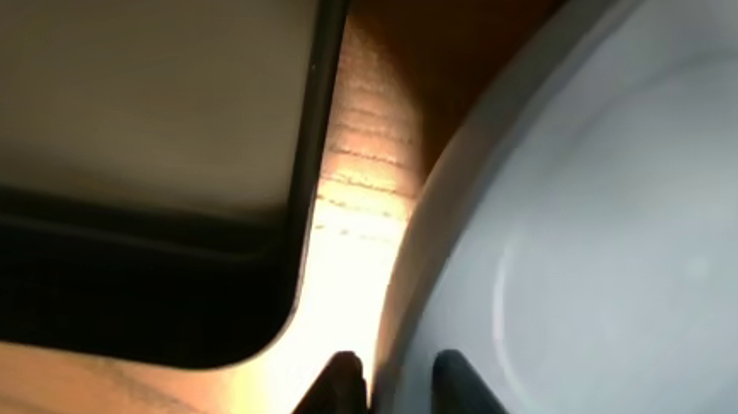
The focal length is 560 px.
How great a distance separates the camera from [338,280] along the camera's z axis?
17.2 centimetres

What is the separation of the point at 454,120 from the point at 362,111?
0.026 m

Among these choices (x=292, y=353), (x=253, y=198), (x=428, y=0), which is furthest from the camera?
(x=292, y=353)

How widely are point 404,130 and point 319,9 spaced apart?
0.039m

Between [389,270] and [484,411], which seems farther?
[389,270]

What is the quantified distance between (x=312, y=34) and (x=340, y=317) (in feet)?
0.286

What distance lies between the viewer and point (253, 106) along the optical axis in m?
0.150

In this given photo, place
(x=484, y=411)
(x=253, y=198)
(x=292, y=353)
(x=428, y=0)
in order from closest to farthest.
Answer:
(x=484, y=411)
(x=428, y=0)
(x=253, y=198)
(x=292, y=353)

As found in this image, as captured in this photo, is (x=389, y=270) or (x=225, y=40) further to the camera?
(x=389, y=270)

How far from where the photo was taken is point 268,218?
16.2 centimetres

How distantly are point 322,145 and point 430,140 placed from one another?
0.030 meters

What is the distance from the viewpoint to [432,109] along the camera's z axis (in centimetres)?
15.1

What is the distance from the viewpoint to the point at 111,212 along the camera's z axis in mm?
163

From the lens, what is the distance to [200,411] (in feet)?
0.635

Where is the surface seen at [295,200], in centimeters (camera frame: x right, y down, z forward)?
(-2.1, -0.2, 15.9)

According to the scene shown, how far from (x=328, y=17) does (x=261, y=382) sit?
0.119 m

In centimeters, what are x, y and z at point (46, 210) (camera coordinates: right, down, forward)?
(-9.2, 0.1, 16.3)

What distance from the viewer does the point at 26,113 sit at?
15.3cm

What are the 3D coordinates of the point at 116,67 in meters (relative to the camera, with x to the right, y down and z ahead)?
(-0.066, -0.037, 0.147)

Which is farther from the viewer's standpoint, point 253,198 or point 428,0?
point 253,198

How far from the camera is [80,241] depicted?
165mm

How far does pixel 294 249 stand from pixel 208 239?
29 millimetres

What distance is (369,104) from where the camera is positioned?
0.496 feet
